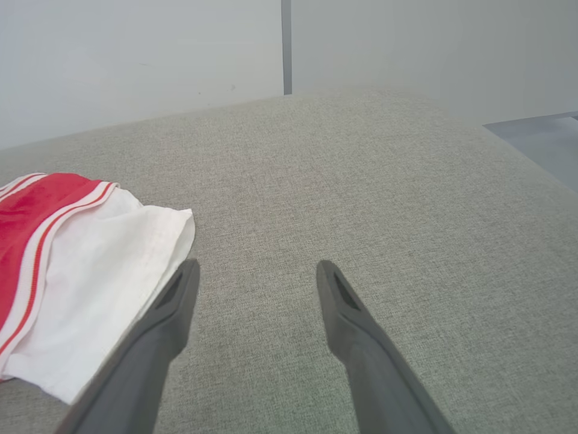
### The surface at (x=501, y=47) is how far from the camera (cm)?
73 centimetres

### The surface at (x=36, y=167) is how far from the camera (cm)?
28 centimetres

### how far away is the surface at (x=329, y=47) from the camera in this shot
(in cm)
61 centimetres

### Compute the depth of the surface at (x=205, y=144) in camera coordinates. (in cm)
30 centimetres

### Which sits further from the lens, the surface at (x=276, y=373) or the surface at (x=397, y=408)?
the surface at (x=276, y=373)

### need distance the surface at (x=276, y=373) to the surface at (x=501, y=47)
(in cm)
90 centimetres

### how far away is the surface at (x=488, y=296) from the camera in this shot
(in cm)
19 centimetres

